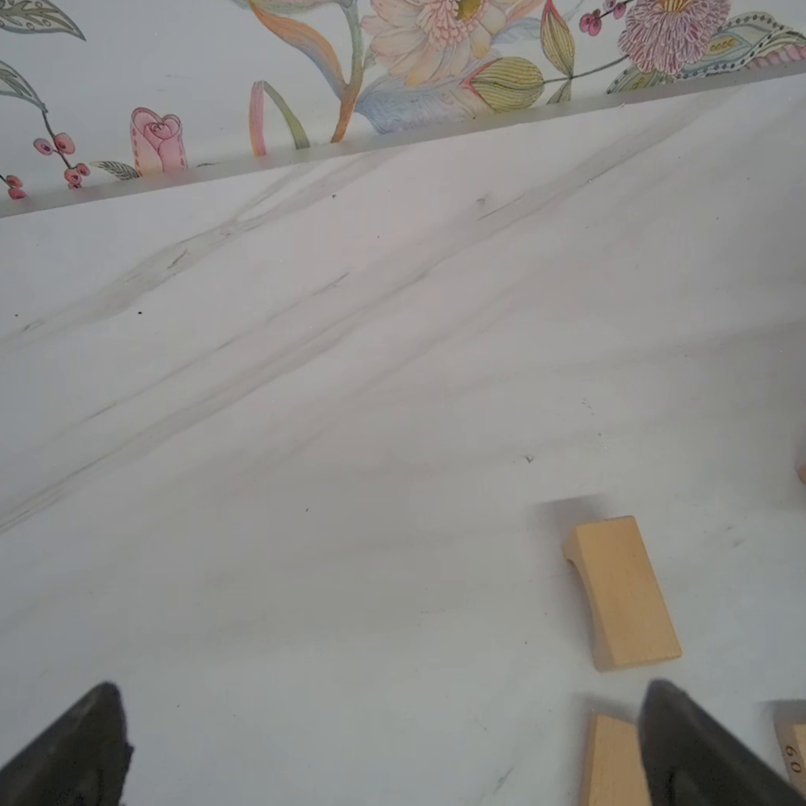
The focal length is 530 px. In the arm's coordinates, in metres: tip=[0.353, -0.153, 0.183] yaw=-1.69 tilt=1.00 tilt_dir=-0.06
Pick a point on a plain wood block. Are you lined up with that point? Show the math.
Plain wood block: at (606, 549)
Going straight down, the gripper lands at: (415, 734)
Gap right in the picture ≈ 0.094 m
Gap up in the picture ≈ 0.070 m
Picture right, in the arm's axes = (cos(yaw), sin(yaw)) = (cos(-1.69), sin(-1.69)) = (-0.119, -0.993)
Picture up, in the arm's axes = (-sin(yaw), cos(yaw)) = (0.993, -0.119)
Move = gap right × picture right + gap up × picture up = 0.094 × (-0.119, -0.993) + 0.070 × (0.993, -0.119) = (0.058, -0.102) m
New position = tip + move = (0.353, -0.153) + (0.058, -0.102) = (0.411, -0.255) m
Length of the move = √(0.058² + (-0.102)²) = 0.117 m
Lined up (within 0.02 m)? 0.117 ≥ 0.02, so no
